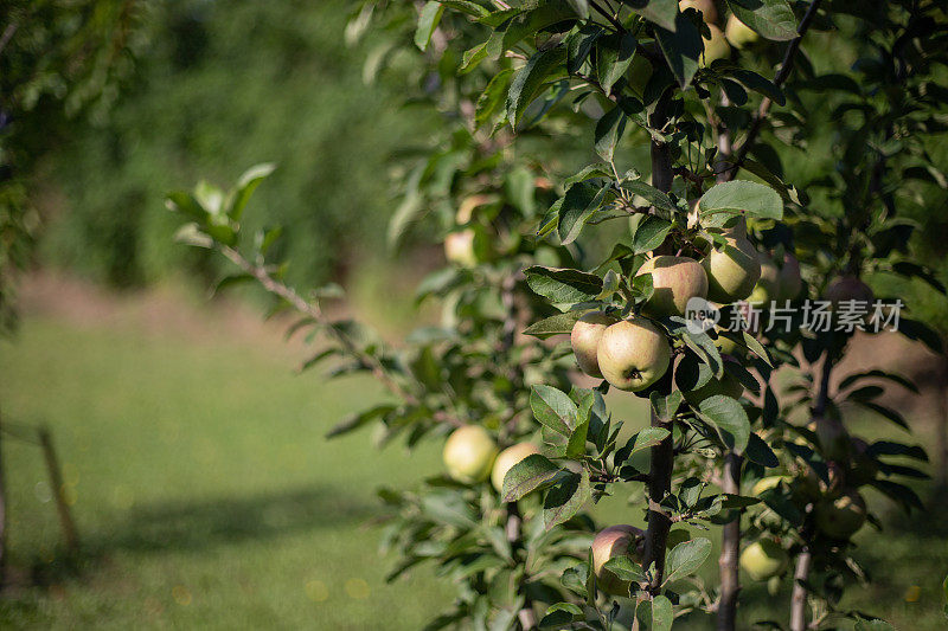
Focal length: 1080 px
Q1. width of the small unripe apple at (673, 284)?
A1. 0.065 m

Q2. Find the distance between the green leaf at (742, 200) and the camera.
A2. 0.923 m

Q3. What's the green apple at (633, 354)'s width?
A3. 0.064 m

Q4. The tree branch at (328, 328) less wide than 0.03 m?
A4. Yes

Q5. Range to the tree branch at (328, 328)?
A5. 1.505 m

